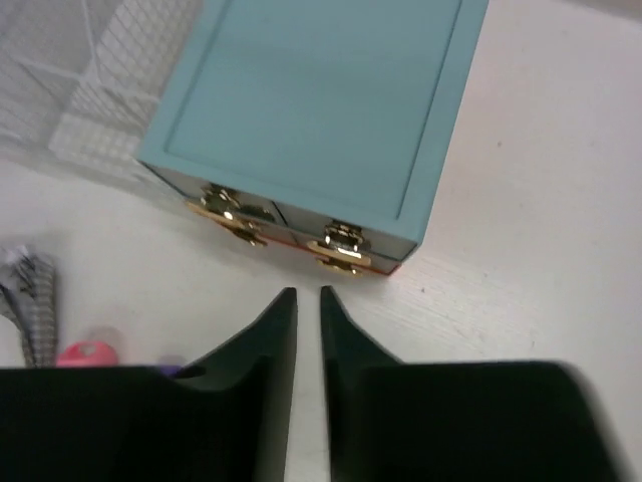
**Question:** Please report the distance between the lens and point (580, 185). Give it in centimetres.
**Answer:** 35.1 centimetres

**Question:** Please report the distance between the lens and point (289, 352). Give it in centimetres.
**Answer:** 12.5 centimetres

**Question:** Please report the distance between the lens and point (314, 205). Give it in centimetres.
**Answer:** 20.8 centimetres

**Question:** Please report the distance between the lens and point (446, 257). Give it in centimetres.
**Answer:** 34.4 centimetres

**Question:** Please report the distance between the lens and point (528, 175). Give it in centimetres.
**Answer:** 35.5 centimetres

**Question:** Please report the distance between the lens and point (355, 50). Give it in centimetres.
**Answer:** 22.6 centimetres

